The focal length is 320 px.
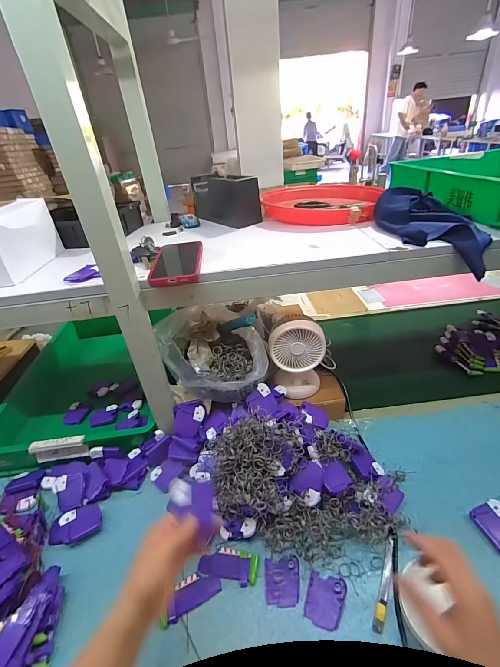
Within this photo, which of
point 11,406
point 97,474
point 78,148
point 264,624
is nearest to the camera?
point 78,148

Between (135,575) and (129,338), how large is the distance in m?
0.322

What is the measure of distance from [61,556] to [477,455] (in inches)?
29.81

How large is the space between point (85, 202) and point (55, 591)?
55.1 cm

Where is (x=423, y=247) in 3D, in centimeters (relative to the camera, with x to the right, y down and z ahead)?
(28.7, -14.2, 53.0)

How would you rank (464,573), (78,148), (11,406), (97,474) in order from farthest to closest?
(11,406) > (97,474) > (78,148) > (464,573)

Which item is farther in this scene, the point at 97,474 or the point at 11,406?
the point at 11,406

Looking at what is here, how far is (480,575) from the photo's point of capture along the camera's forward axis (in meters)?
0.453

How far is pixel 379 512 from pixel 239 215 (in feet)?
2.069

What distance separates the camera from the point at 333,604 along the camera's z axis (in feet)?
1.450

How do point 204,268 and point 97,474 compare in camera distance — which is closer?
point 204,268

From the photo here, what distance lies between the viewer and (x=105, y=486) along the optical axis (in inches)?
23.15

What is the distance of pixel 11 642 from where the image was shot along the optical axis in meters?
0.404

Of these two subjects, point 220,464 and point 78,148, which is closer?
point 78,148

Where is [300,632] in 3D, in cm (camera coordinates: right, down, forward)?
(6.7, 39.7, 42.5)

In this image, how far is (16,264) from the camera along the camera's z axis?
55.9cm

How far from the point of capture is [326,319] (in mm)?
1086

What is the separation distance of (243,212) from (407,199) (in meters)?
0.334

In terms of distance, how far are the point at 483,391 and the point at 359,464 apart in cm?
42.0

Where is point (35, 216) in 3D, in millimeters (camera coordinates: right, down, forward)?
(-411, -225, 614)

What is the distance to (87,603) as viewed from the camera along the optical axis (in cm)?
48.0

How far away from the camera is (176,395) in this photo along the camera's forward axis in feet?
2.164

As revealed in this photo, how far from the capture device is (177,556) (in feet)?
1.278
